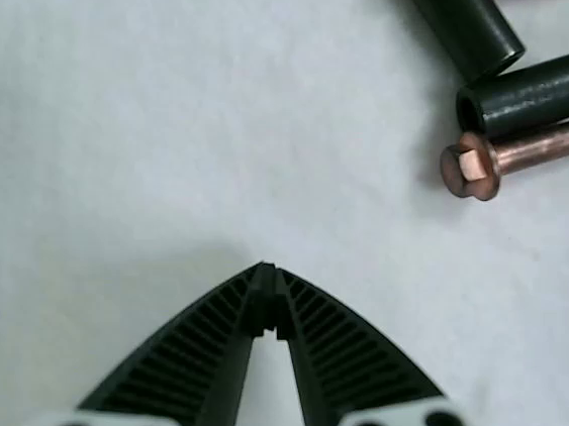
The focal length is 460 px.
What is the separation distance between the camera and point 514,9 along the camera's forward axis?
14.2 cm

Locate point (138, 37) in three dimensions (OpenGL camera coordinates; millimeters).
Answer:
(-47, 57, -151)

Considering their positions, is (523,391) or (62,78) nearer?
(523,391)

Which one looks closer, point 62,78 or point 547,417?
point 547,417

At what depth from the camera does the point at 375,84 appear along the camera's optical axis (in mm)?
143

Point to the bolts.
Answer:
[541,145]

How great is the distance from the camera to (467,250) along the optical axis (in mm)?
134

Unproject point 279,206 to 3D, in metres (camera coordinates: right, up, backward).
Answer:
(-0.002, 0.002, -0.140)

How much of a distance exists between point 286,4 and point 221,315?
10.2cm

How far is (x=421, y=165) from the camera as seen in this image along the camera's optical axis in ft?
0.45

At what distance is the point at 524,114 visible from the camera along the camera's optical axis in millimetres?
122

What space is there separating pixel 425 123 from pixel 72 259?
4.59 inches

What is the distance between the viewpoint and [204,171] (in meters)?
0.14

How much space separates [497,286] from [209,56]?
0.373ft

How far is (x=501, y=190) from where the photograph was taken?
0.14m

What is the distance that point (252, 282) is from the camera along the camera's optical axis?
0.385ft

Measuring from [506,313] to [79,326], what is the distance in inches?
4.98
